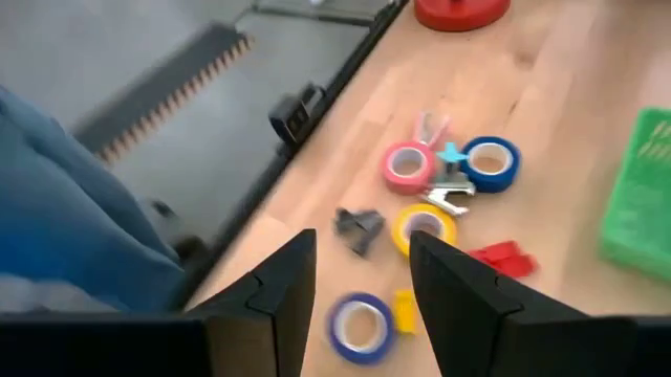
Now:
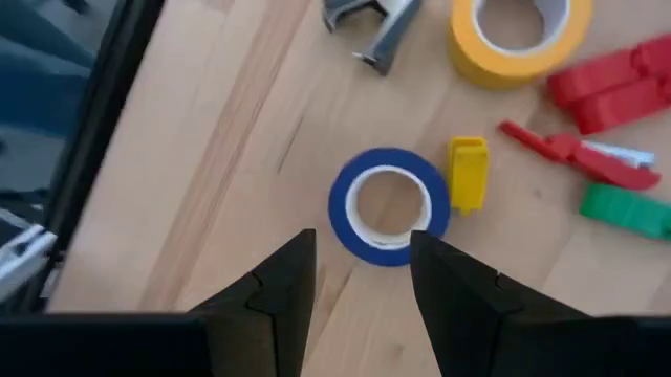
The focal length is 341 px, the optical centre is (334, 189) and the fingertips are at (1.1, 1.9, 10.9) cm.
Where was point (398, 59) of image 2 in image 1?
[371, 252]
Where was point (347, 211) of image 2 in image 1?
[338, 329]
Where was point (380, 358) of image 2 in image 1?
out of view
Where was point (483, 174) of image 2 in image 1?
[411, 310]
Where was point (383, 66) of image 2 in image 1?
[362, 254]
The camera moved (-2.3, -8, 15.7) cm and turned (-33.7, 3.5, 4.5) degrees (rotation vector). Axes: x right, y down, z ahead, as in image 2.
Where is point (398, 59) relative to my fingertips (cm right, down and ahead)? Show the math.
Same point in image 1: (371, 252)
Lens distortion: small
Corrected for the turn = (371, 252) rotated by (33.7, -3.5, -4.5) degrees = (348, 40)
Shift in x = 348 - 398 = -50 px
Pixels from centre = 348 - 334 = 14 px
Depth = (focal length * move right - pixels from centre * move ahead) / shift = (341 * (-2.3) - 14 * 15.7) / (-50) = (-784.3 - 219.8) / (-50) = -1004.1 / (-50) = 20.1 cm
Right of the camera = (x - centre x) * depth / focal length = (398 - 334) * 20.1 / 341 = 3.8 cm
Down from the camera = (y - centre y) * depth / focal length = (59 - 189) * 20.1 / 341 = -7.7 cm
Offset = (right, down, depth) - fingertips = (3.8, -7.7, 20.1) - (1.1, 1.9, 10.9) = (2.7, -9.6, 9.2) cm
Between the fingers? no
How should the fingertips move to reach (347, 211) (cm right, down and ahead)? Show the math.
Same point in image 1: (338, 329)
Lens distortion: small
Corrected for the turn = (338, 329) rotated by (33.7, -3.5, -4.5) degrees = (319, 121)
Shift in y = 121 - 211 = -90 px
Pixels from centre = 121 - 189 = -68 px
Depth = (focal length * move down - pixels from centre * move ahead) / shift = (341 * (-8) - (-68) * 15.7) / (-90) = (-2728 - (-1067.6)) / (-90) = -1660.4 / (-90) = 18.4 cm
Right of the camera = (x - centre x) * depth / focal length = (347 - 334) * 18.4 / 341 = 0.7 cm
Down from the camera = (y - centre y) * depth / focal length = (211 - 189) * 18.4 / 341 = 1.2 cm
Offset = (right, down, depth) - fingertips = (0.7, 1.2, 18.4) - (1.1, 1.9, 10.9) = (-0.4, -0.7, 7.5) cm
Between the fingers? no
